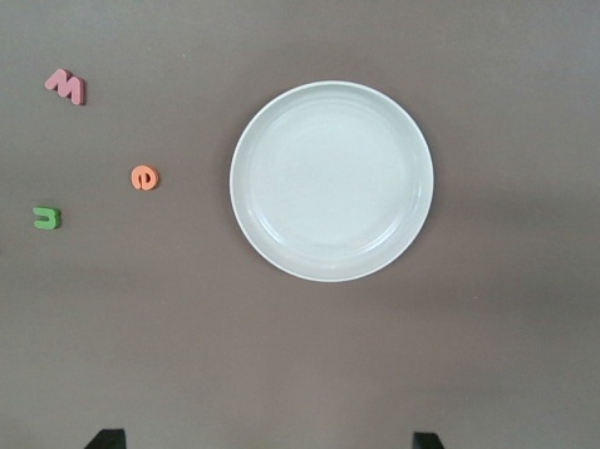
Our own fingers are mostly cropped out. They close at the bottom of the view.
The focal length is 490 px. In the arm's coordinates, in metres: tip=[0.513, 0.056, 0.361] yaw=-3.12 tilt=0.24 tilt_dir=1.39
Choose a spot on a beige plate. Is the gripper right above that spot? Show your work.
Beige plate: pixel (332, 179)
Where the gripper would land: (307, 205)
Gap right in the picture ≈ 0.026 m
Gap up in the picture ≈ 0.026 m
Picture right, in the arm's axes = (cos(yaw), sin(yaw)) = (cos(-3.12), sin(-3.12)) = (-1.000, -0.022)
Picture up, in the arm's axes = (-sin(yaw), cos(yaw)) = (0.022, -1.000)
Move = gap right * picture right + gap up * picture up = 0.026 * (-1.000, -0.022) + 0.026 * (0.022, -1.000) = (-0.025, -0.027) m
New position = tip + move = (0.513, 0.056) + (-0.025, -0.027) = (0.488, 0.029) m
Distance to move = sqrt((-0.025)^2 + (-0.027)^2) = 0.037 m
Lined up (within 0.02 m)? 0.037 >= 0.02, so no
